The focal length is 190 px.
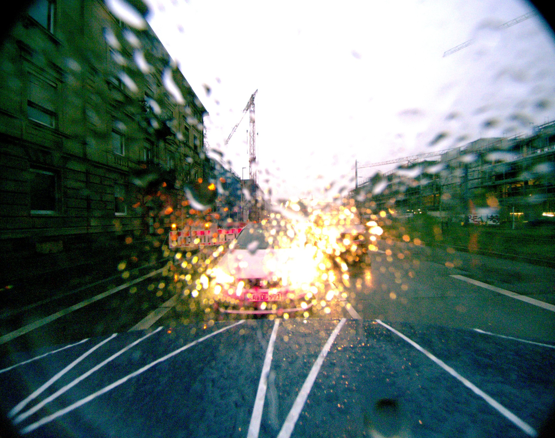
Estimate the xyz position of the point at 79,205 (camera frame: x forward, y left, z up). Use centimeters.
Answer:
(917, 938, 73)

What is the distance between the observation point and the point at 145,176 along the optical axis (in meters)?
12.6

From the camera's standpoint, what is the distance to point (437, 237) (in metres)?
12.8

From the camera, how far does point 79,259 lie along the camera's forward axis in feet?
25.7

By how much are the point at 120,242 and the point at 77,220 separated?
111 inches

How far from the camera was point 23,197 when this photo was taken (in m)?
7.20

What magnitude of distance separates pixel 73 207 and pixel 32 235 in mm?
1932

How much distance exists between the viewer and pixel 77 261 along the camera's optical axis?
750 cm

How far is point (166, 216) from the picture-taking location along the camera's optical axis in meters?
15.9

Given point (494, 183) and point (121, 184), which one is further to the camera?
point (494, 183)

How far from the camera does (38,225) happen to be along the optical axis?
759 cm

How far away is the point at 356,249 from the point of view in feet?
24.2

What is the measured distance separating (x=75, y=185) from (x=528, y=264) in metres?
17.2

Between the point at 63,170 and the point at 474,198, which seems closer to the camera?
the point at 63,170

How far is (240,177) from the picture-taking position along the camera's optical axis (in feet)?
126

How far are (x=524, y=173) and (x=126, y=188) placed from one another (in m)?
59.3

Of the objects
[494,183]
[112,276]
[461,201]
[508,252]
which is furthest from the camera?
[461,201]

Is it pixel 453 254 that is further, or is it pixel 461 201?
pixel 461 201

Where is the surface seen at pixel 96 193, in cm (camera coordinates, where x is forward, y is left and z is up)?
(996, 930, 141)

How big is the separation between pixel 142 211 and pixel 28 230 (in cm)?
713

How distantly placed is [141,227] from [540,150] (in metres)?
61.2

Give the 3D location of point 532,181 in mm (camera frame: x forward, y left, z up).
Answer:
(38923, -50790, 7834)

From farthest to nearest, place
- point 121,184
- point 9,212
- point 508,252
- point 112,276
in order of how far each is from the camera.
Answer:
point 121,184, point 508,252, point 9,212, point 112,276
